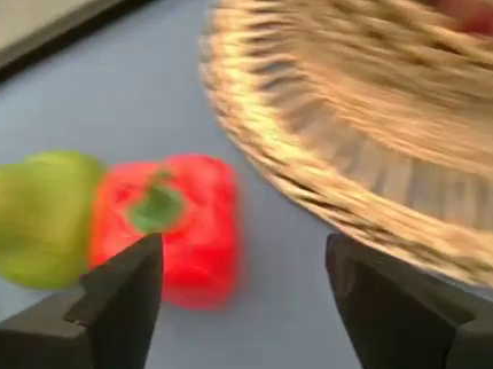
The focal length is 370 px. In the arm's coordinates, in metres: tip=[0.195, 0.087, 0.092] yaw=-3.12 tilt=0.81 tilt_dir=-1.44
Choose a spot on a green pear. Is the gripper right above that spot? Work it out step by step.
Green pear: at (24, 214)
Going straight down, the gripper lands at: (251, 309)
Gap right in the image ≈ -0.107 m
Gap up in the image ≈ 0.037 m
Image right, in the arm's axes = (cos(yaw), sin(yaw)) = (cos(-3.12), sin(-3.12)) = (-1.000, -0.022)
Image up, in the arm's axes = (-sin(yaw), cos(yaw)) = (0.022, -1.000)
Move = gap right · image right + gap up · image up = -0.107 · (-1.000, -0.022) + 0.037 · (0.022, -1.000) = (0.108, -0.035) m
Target = tip + move = (0.195, 0.087) + (0.108, -0.035) = (0.303, 0.052) m
Length of the move = √(0.108² + (-0.035)²) = 0.114 m
Lined up (within 0.02 m)? 0.114 ≥ 0.02, so no
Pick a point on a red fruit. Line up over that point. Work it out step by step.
Red fruit: at (171, 224)
Going straight down, the gripper lands at: (251, 309)
Gap right in the image ≈ -0.029 m
Gap up in the image ≈ 0.024 m
Image right, in the arm's axes = (cos(yaw), sin(yaw)) = (cos(-3.12), sin(-3.12)) = (-1.000, -0.022)
Image up, in the arm's axes = (-sin(yaw), cos(yaw)) = (0.022, -1.000)
Move = gap right · image right + gap up · image up = -0.029 · (-1.000, -0.022) + 0.024 · (0.022, -1.000) = (0.030, -0.023) m
Target = tip + move = (0.195, 0.087) + (0.030, -0.023) = (0.225, 0.064) m
Length of the move = √(0.030² + (-0.023)²) = 0.038 m
Lined up before moving (within 0.02 m)? 0.038 ≥ 0.02, so no
